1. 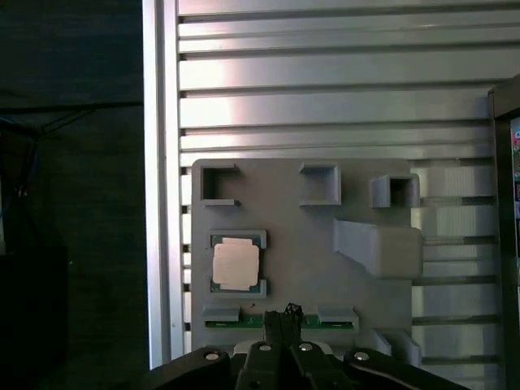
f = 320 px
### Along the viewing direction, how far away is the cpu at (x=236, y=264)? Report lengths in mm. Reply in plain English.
It's about 305 millimetres away.

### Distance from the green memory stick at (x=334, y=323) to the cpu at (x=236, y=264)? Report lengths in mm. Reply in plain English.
Estimated: 106 millimetres.

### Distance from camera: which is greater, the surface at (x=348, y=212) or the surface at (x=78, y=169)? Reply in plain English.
The surface at (x=78, y=169) is farther.

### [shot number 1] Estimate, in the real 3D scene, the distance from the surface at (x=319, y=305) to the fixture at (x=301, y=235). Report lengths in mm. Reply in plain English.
Close to 72 millimetres.

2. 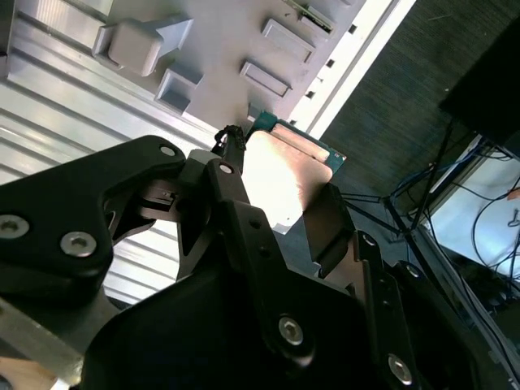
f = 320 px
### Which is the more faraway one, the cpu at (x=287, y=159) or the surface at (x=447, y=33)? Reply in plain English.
The surface at (x=447, y=33) is farther.

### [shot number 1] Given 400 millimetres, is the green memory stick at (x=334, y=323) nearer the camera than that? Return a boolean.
True

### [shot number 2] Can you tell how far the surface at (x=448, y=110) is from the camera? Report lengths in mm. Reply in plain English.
Estimated at 1162 millimetres.

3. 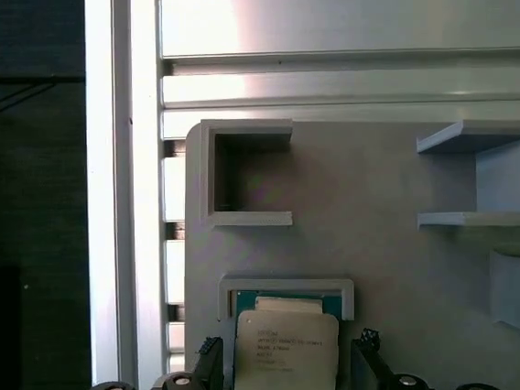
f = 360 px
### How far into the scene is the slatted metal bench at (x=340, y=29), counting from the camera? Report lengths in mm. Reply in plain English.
Its depth is about 178 millimetres.

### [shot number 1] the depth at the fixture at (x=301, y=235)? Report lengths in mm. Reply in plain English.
Depth: 320 millimetres.

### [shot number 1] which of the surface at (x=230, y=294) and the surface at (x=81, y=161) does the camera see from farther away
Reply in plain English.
Farther: the surface at (x=81, y=161)

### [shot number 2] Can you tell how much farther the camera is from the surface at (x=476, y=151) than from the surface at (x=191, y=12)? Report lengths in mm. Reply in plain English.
By about 737 millimetres.

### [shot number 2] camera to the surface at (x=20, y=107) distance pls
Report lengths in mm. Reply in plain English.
Estimated at 382 millimetres.

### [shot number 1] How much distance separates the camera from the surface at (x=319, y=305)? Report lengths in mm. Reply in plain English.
318 millimetres or so.

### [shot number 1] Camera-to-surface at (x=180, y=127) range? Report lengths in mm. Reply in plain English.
Depth: 334 millimetres.

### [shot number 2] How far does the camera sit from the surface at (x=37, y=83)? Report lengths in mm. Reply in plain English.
Approximately 368 millimetres.

